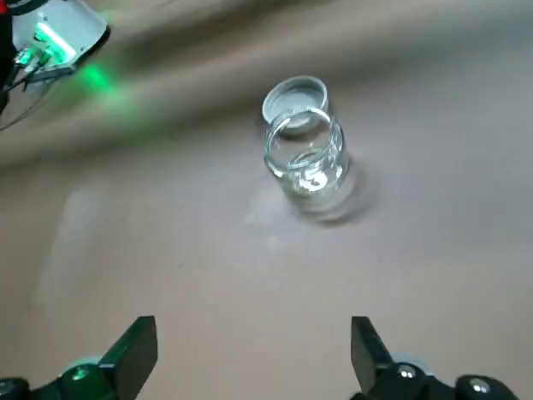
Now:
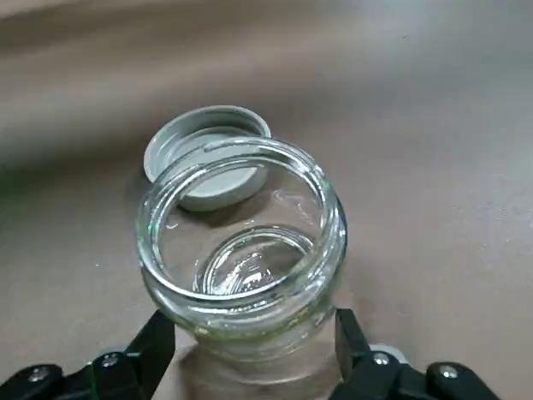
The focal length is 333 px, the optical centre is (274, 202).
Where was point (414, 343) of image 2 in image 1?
[378, 195]
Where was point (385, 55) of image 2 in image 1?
[417, 30]
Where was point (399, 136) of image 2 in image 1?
[406, 92]
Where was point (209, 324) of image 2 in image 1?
[286, 170]
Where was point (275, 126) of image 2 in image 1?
[334, 86]
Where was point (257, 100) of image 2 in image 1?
[327, 69]
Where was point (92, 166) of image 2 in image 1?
[236, 112]
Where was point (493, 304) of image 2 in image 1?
[421, 180]
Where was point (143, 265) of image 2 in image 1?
[265, 152]
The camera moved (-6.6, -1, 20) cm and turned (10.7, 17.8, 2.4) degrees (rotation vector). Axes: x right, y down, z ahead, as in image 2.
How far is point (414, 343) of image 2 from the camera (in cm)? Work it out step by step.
In image 1: (378, 195)
Lens distortion: small
Corrected for the turn = (378, 195) rotated by (-10.7, -17.8, -2.4) degrees = (273, 255)
Shift in x = 273 - 414 = -141 px
Pixels from centre = 273 - 274 = -1 px
Depth = (focal length * move right - pixels from centre * move ahead) / shift = (333 * (-6.6) - (-1) * 20) / (-141) = (-2197.8 - (-20)) / (-141) = -2177.8 / (-141) = 15.4 cm
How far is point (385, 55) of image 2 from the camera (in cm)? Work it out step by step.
In image 1: (417, 30)
Lens distortion: small
Corrected for the turn = (417, 30) rotated by (-10.7, -17.8, -2.4) degrees = (295, 109)
Shift in x = 295 - 385 = -90 px
Pixels from centre = 295 - 274 = 21 px
Depth = (focal length * move right - pixels from centre * move ahead) / shift = (333 * (-6.6) - 21 * 20) / (-90) = (-2197.8 - 420) / (-90) = -2617.8 / (-90) = 29.1 cm
